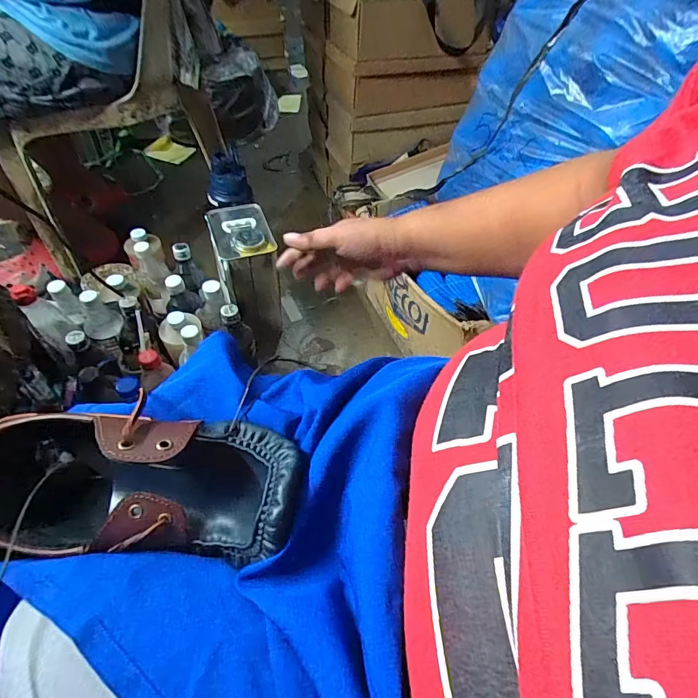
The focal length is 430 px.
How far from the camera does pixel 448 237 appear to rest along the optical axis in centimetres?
40.2

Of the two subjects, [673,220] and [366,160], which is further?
[366,160]

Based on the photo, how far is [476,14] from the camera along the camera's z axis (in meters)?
0.864

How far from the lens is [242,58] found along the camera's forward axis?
136.2 centimetres

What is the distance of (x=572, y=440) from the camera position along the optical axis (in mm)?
132

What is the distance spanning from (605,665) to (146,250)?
0.899 metres

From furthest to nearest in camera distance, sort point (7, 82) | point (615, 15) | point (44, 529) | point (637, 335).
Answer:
point (7, 82) > point (615, 15) > point (44, 529) > point (637, 335)

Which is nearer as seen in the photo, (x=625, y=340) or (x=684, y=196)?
(x=625, y=340)

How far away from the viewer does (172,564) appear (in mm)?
275

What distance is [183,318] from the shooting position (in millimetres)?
761

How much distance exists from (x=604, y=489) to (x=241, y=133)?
1597 mm

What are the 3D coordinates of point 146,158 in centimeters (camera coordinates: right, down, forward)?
(-62.7, -58.9, 133.1)

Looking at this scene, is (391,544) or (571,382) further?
(391,544)

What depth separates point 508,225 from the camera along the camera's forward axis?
369mm

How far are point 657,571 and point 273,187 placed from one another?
1385 mm

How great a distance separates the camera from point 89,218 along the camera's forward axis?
3.180 feet

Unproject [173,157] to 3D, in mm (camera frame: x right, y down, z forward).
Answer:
(-564, -614, 1378)

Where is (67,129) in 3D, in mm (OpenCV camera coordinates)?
(-489, -382, 747)

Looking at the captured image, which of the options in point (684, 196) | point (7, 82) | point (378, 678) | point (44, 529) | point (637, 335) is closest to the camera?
point (637, 335)

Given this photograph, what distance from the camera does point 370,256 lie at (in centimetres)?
43.2

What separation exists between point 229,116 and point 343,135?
621 mm

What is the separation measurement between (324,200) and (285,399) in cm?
107.3
